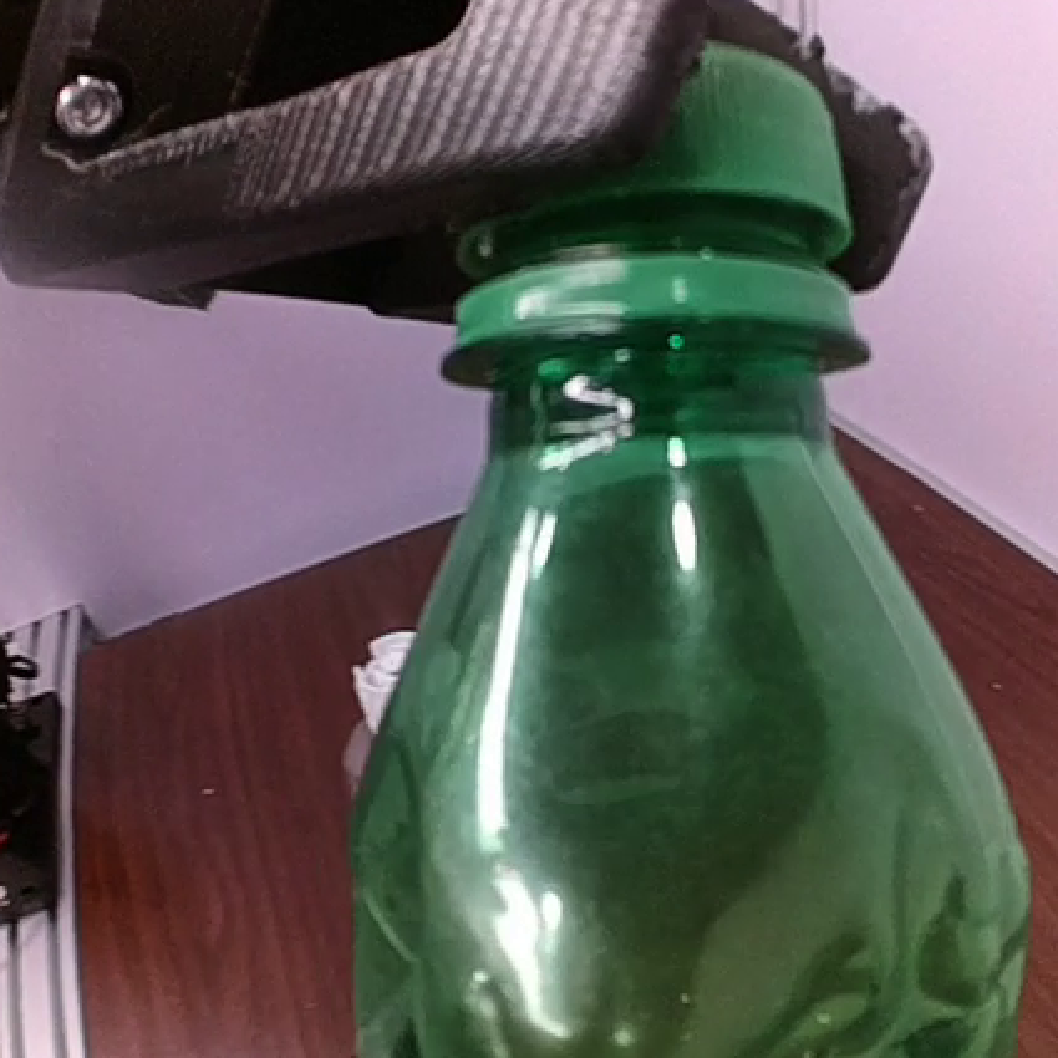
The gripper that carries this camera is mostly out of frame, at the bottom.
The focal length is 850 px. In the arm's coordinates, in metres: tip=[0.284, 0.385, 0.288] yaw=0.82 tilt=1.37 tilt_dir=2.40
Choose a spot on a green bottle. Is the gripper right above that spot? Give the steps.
Green bottle: at (678, 835)
Spot straight below the gripper: (665, 1032)
Error right in the image: about 0.003 m
Error up in the image: about -0.008 m (measured parallel to the ground, though from here the point appears above the landing spot)
Image right, in the arm's axes = (cos(yaw), sin(yaw)) = (cos(0.82), sin(0.82)) = (0.682, 0.731)
Image up, in the arm's axes = (-sin(yaw), cos(yaw)) = (-0.731, 0.682)
Move = error right * image right + error up * image up = 0.003 * (0.682, 0.731) + (-0.008) * (-0.731, 0.682) = (0.008, -0.003) m
New position = tip + move = (0.284, 0.385) + (0.008, -0.003) = (0.292, 0.382) m
Distance to move = sqrt(0.008^2 + (-0.003)^2) = 0.009 m
Lined up (within 0.02 m)? 0.009 < 0.02, so yes
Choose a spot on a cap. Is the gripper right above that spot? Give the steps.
Cap: at (703, 138)
Spot straight below the gripper: (665, 1032)
Error right in the image: about 0.007 m
Error up in the image: about 0.022 m
Image right, in the arm's axes = (cos(yaw), sin(yaw)) = (cos(0.82), sin(0.82)) = (0.682, 0.731)
Image up, in the arm's axes = (-sin(yaw), cos(yaw)) = (-0.731, 0.682)
Move = error right * image right + error up * image up = 0.007 * (0.682, 0.731) + 0.022 * (-0.731, 0.682) = (-0.011, 0.020) m
New position = tip + move = (0.284, 0.385) + (-0.011, 0.020) = (0.273, 0.405) m
Distance to move = sqrt((-0.011)^2 + 0.020^2) = 0.023 m
Lined up (within 0.02 m)? 0.023 >= 0.02, so no
